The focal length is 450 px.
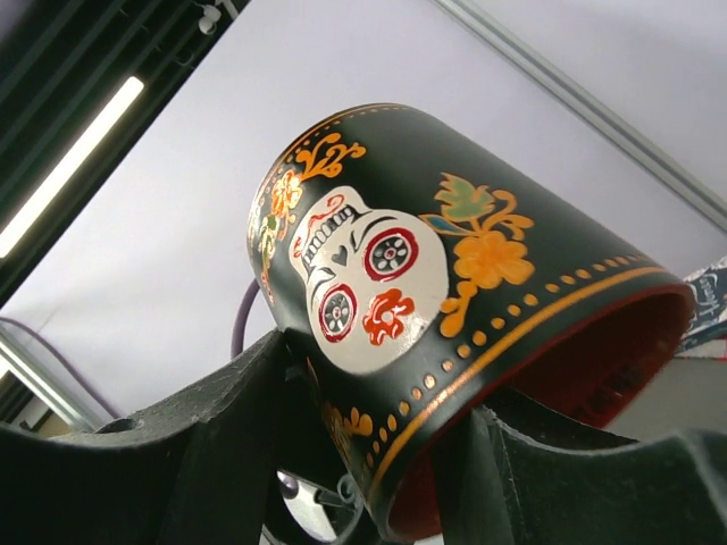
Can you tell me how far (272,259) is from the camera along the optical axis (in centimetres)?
13.9

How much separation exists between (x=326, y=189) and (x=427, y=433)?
74 mm

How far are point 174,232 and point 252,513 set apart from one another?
2.683ft

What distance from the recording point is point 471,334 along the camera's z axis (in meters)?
0.089

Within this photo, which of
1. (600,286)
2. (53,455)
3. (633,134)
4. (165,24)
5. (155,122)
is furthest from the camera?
(165,24)

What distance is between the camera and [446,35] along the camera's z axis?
77.8 cm

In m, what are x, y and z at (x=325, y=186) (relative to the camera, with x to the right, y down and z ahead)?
(-0.011, -0.026, 0.131)

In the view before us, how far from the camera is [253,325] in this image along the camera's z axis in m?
0.819

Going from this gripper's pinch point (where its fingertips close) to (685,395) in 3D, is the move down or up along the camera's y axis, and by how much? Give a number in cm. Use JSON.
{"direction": "down", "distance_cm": 13.6}

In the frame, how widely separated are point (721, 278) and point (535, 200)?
0.694 metres

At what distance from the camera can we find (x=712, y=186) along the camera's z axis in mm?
717

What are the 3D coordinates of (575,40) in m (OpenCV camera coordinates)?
(0.322, -0.358, 0.668)

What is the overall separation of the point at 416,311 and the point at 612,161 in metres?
0.809

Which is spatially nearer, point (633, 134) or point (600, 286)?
point (600, 286)

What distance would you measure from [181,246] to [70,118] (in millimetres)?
1765

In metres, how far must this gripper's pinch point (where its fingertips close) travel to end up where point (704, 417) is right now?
0.576

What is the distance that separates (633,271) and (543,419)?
4.0 centimetres

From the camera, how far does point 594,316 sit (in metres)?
0.086

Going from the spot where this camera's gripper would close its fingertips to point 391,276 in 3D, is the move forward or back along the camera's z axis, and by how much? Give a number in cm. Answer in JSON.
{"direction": "back", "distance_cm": 4.4}

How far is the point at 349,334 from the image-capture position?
108 millimetres

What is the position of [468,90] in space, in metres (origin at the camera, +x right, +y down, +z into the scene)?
(0.185, -0.327, 0.778)

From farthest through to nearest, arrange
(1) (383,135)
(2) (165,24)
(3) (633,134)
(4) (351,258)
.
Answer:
(2) (165,24)
(3) (633,134)
(1) (383,135)
(4) (351,258)

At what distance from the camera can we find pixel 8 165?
203.2 cm

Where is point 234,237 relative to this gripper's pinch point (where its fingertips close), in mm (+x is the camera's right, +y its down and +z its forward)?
(-234, -91, 674)

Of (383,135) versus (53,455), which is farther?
(383,135)

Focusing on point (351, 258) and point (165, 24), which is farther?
point (165, 24)

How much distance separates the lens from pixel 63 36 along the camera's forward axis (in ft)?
6.232
